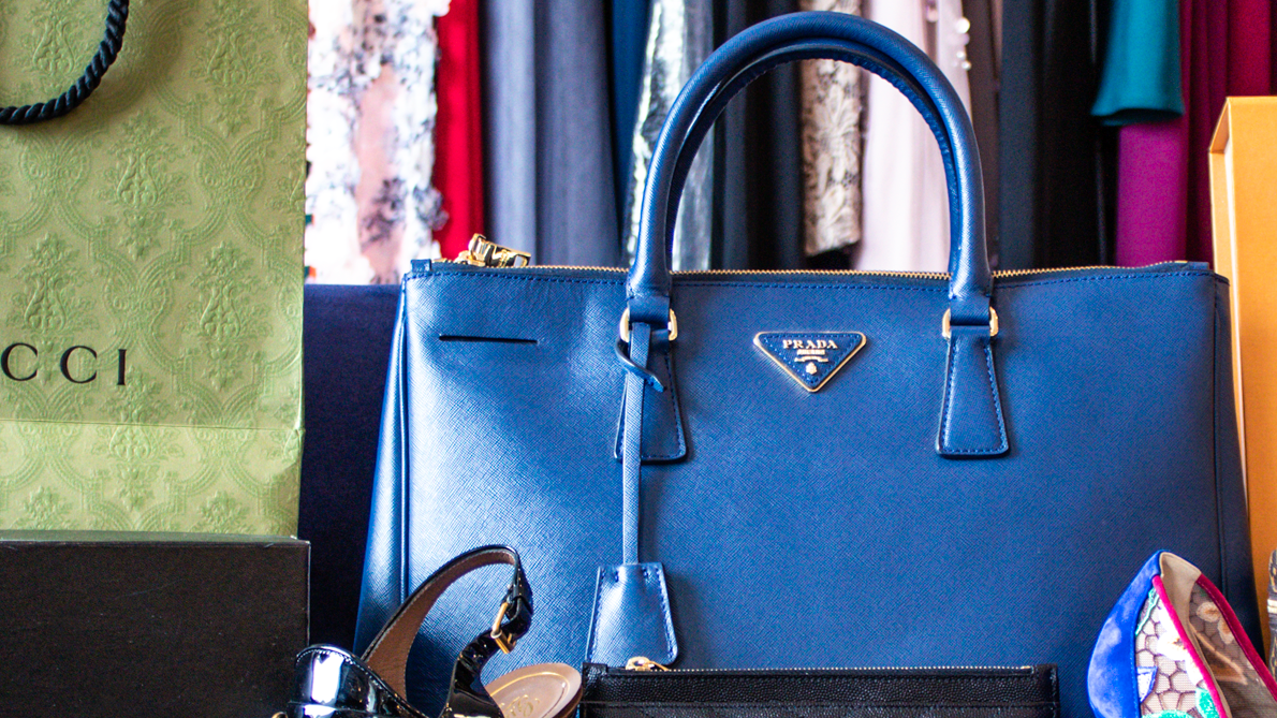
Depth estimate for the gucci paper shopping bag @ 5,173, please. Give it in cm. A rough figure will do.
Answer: 74 centimetres
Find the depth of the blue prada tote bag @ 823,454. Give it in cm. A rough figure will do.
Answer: 74 centimetres
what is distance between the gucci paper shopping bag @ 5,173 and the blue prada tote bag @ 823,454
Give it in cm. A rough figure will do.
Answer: 37 centimetres
